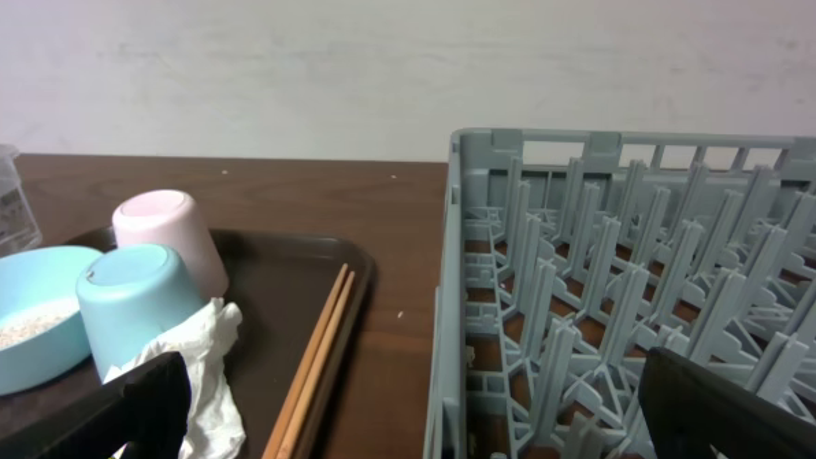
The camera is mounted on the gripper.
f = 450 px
- If you counted objects on each side of the photo's vertical midline, which side's count, left or right, would leave out the rice at (37, 318)?
- Right
- On a round trip from its current spot to the rice at (37, 318) and back, does the gripper's return leg head left in the camera view?
- No
